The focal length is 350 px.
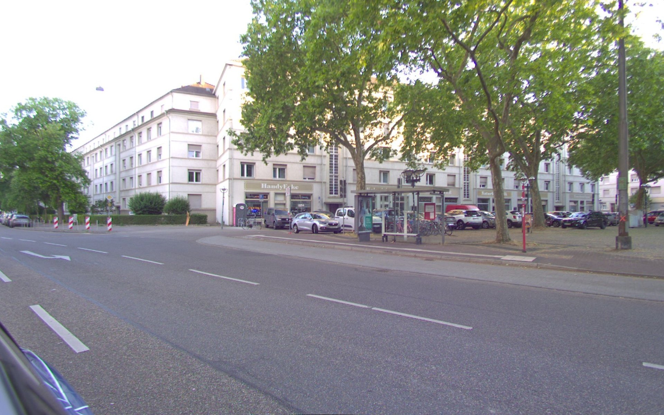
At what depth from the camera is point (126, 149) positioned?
53.9m

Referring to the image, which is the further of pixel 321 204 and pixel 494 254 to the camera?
pixel 321 204

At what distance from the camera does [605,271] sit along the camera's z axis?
9.33 m

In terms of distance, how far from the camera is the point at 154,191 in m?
45.2

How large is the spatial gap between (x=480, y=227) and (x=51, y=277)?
1077 inches

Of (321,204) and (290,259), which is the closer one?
(290,259)

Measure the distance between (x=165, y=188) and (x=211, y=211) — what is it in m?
6.17

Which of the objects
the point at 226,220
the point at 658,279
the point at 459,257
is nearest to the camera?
the point at 658,279

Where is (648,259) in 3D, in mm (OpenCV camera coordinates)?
(9702, 1563, 10408)

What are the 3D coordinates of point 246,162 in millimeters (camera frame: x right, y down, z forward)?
(-8516, -4473, 36420)

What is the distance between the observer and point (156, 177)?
1759 inches

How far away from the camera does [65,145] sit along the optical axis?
4580 centimetres

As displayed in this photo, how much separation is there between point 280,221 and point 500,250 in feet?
69.1

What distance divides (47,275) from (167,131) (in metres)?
37.8

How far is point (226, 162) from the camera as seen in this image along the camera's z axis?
3681 cm

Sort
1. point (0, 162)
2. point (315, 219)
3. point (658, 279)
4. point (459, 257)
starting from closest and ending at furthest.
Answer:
1. point (658, 279)
2. point (459, 257)
3. point (315, 219)
4. point (0, 162)

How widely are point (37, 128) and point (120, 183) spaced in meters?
12.8

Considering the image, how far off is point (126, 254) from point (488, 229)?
26060 mm

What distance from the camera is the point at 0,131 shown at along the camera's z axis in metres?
42.4

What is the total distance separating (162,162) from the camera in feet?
142

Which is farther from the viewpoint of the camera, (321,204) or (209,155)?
(209,155)

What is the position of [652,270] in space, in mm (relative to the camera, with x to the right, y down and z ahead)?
(8551, 1650, 9071)

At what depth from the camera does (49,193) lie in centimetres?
5481
